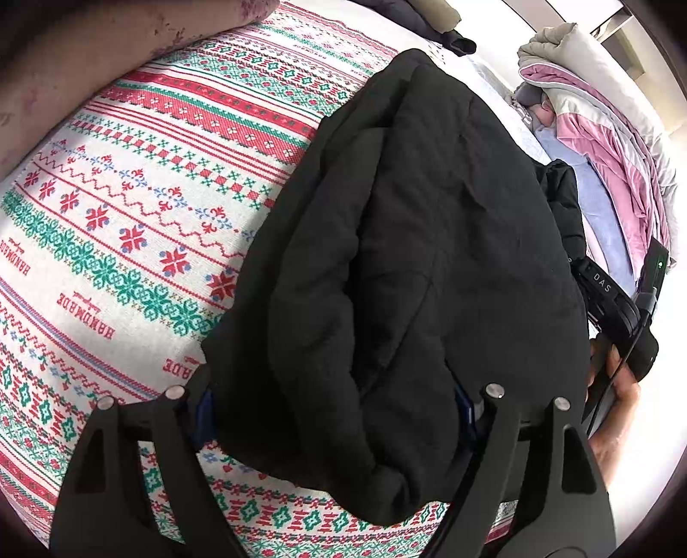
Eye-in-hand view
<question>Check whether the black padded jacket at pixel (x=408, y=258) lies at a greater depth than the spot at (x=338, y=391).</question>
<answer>yes</answer>
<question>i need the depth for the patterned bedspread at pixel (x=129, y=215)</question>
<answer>10.1 centimeters</answer>
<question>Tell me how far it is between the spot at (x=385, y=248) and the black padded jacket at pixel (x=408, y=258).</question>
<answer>1.0 centimeters</answer>
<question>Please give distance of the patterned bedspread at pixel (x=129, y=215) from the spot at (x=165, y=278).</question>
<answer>4.1 centimeters</answer>
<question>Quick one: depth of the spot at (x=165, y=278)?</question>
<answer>10.3 centimeters</answer>
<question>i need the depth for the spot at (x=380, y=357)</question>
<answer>9.1 centimeters</answer>
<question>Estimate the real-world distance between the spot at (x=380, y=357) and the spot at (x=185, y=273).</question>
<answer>9.2 centimeters</answer>
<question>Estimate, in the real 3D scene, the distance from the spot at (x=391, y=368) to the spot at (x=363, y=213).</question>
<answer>6.7 centimeters</answer>
